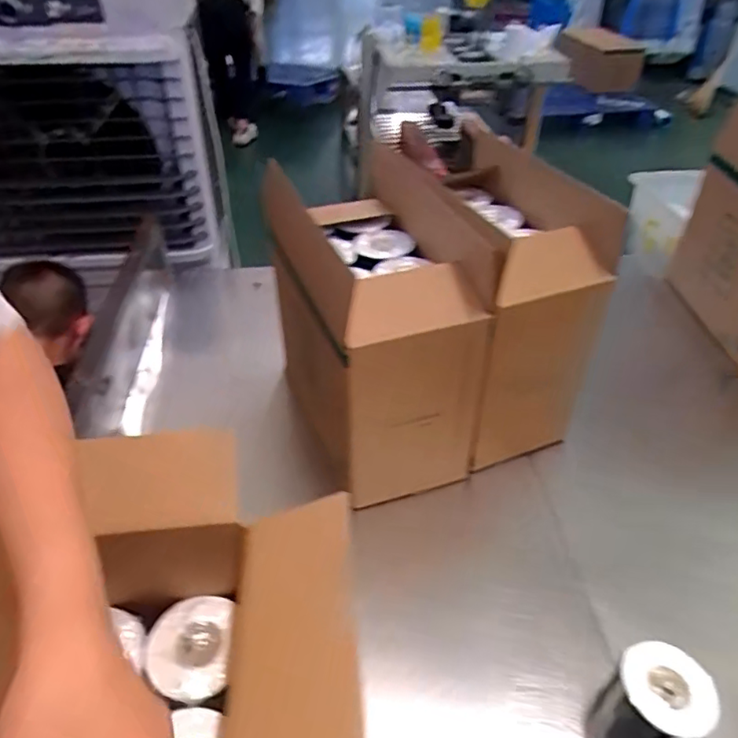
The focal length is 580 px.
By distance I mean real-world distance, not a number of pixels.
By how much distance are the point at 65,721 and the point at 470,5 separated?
245.5 cm

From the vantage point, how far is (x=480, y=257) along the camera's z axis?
0.76 meters

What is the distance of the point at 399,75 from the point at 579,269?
4.578 feet

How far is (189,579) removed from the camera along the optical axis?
0.55 m

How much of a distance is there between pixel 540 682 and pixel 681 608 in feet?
1.07

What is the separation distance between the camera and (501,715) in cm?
70.8

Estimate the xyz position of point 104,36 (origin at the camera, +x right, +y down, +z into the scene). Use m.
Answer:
(-0.549, -0.691, 1.218)

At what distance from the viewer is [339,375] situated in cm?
78.5

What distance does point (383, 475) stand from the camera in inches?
34.78

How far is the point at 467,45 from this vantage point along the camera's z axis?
2145mm

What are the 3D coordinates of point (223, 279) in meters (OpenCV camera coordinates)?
(-0.387, -0.238, 1.552)

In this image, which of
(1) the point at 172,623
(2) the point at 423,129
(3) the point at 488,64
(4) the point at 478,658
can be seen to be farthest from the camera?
(2) the point at 423,129

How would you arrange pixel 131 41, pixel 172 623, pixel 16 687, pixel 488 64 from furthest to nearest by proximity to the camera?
1. pixel 488 64
2. pixel 131 41
3. pixel 172 623
4. pixel 16 687

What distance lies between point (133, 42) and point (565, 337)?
1074mm

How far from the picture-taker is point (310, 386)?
0.94 metres

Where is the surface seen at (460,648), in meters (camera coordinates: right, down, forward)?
(0.126, 0.383, 0.793)

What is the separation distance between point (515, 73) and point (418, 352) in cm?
171.4

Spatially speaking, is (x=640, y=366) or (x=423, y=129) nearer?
(x=640, y=366)

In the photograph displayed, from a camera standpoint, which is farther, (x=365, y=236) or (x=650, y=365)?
(x=650, y=365)

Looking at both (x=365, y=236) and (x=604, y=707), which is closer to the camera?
(x=604, y=707)

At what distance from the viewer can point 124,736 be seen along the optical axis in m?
0.27

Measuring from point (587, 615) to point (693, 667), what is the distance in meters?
0.15

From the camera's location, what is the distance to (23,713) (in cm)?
25.4
